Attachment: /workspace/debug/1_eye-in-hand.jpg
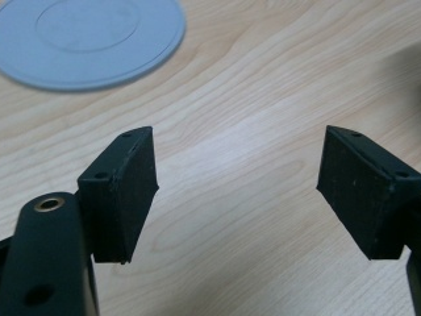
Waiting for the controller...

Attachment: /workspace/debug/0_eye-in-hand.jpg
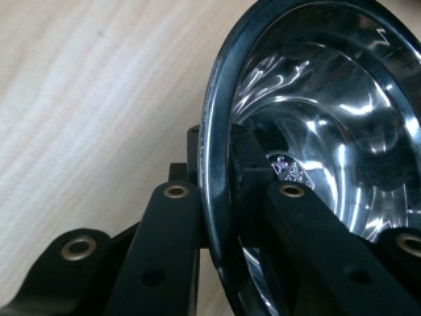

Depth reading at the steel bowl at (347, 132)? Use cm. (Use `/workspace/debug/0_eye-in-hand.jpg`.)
15.8
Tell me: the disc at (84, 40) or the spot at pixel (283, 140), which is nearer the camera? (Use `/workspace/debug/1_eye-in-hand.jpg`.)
spot at pixel (283, 140)
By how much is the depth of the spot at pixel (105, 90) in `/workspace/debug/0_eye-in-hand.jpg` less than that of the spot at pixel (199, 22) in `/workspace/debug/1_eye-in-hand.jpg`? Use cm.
8.7
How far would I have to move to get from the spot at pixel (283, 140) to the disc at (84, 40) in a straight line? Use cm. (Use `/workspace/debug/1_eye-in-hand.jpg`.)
17.6
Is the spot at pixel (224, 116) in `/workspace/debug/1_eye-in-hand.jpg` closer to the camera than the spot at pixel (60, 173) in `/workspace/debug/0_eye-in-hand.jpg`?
no
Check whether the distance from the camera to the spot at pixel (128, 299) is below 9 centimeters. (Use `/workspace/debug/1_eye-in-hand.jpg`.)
no
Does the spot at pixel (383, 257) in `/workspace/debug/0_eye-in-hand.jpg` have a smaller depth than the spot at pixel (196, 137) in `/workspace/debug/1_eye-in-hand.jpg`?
yes
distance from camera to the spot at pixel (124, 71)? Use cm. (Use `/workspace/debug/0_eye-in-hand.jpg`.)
17.5
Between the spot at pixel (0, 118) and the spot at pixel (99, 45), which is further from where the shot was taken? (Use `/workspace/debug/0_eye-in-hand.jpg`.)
spot at pixel (99, 45)
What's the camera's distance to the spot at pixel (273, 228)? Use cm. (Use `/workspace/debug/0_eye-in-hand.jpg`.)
7.3
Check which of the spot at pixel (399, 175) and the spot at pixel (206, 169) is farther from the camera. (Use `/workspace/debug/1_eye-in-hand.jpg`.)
spot at pixel (206, 169)
